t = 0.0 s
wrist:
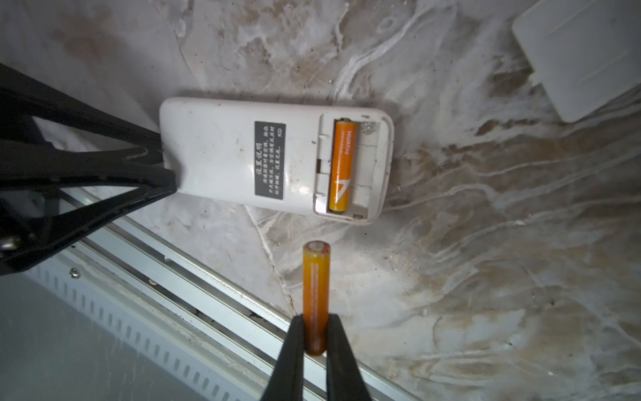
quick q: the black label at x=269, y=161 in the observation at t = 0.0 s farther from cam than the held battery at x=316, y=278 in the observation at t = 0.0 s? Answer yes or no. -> Yes.
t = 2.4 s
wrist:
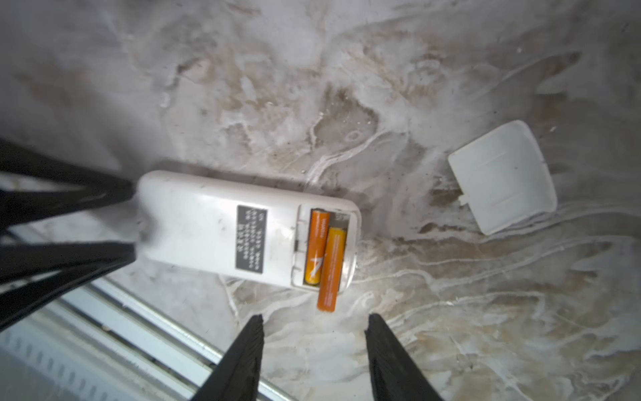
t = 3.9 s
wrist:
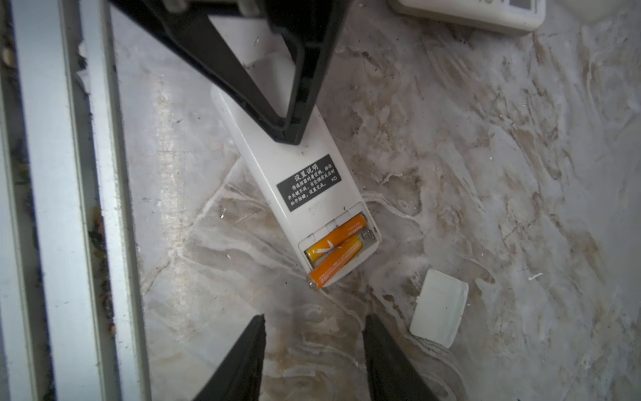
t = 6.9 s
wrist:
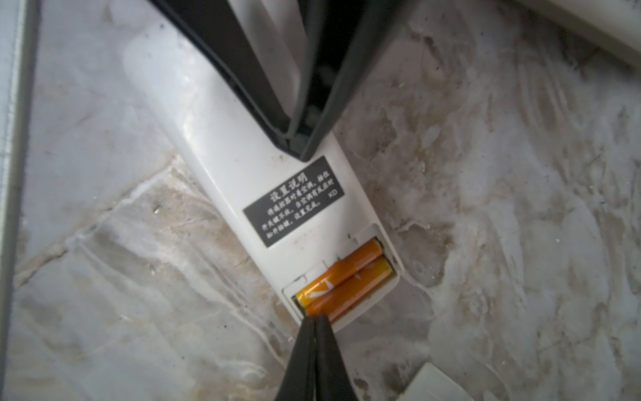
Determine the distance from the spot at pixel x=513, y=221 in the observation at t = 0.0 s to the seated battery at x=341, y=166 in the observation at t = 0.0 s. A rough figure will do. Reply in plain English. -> That's roughly 4 in.
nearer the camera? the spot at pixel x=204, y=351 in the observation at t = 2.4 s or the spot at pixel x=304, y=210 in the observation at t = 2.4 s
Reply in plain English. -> Pretty sure it's the spot at pixel x=304, y=210 in the observation at t = 2.4 s.
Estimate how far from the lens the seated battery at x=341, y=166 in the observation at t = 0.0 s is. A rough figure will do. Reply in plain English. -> It's about 4 in away.
